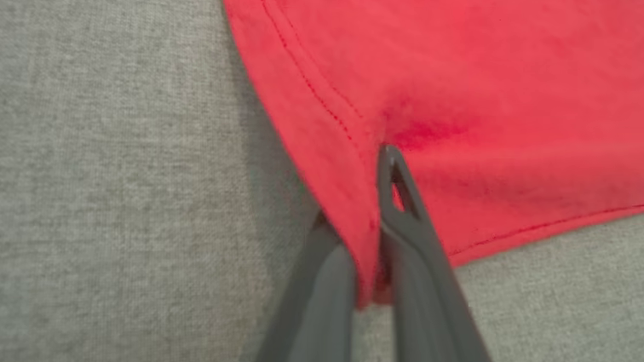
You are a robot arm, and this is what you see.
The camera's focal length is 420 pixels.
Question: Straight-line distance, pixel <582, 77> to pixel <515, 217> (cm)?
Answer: 9.8

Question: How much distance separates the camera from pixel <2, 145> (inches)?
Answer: 3.9

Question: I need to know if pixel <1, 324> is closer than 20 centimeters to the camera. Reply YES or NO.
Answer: YES.

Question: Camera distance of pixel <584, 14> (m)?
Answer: 0.216

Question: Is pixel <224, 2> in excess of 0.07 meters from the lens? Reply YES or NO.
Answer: YES.

